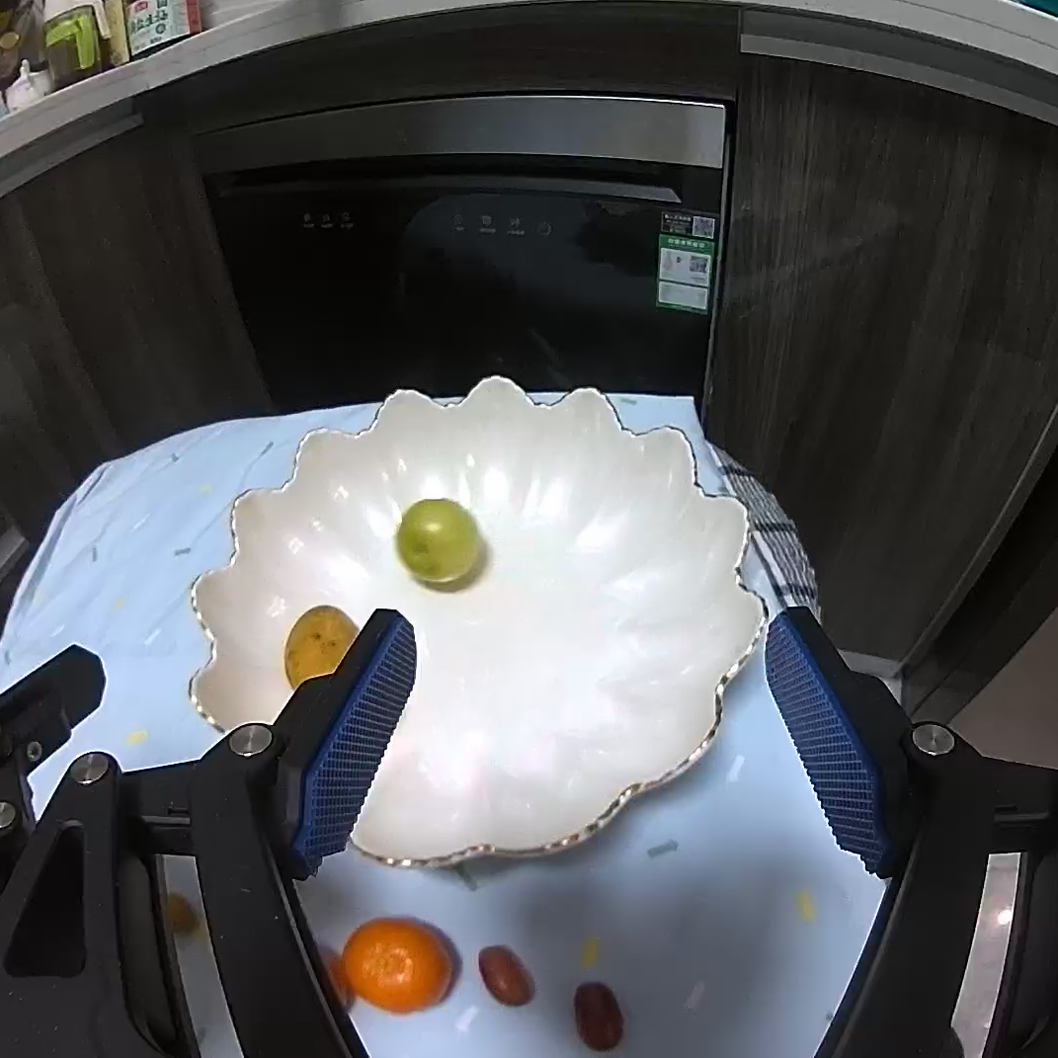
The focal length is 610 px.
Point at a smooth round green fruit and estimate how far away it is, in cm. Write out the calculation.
Pixel: (441, 547)
Endpoints: (396, 541), (480, 541)
Apparent size = 480 − 396 = 84 px
Real size ≈ 4.7 cm
Depth = focal length × real size / apparent size = 610 × 4.7 / 84 = 34.1 cm
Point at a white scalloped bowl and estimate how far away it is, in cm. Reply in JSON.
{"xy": [572, 681], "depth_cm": 29.6}
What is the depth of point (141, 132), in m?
0.480
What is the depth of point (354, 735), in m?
0.083
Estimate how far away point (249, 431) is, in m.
0.455
